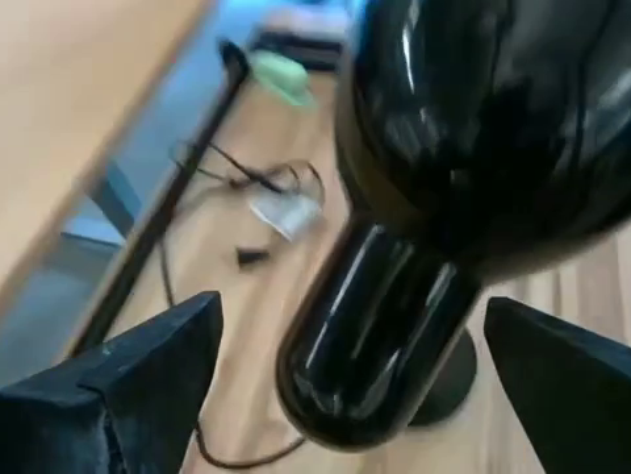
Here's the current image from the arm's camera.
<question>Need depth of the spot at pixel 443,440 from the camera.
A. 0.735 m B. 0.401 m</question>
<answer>B.</answer>
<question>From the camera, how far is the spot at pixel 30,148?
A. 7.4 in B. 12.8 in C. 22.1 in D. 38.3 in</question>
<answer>C.</answer>
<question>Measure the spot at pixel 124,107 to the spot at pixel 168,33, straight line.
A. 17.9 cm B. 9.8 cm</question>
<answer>A.</answer>
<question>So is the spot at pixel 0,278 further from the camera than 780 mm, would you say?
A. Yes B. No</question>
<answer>B.</answer>
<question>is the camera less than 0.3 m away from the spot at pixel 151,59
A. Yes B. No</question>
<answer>B.</answer>
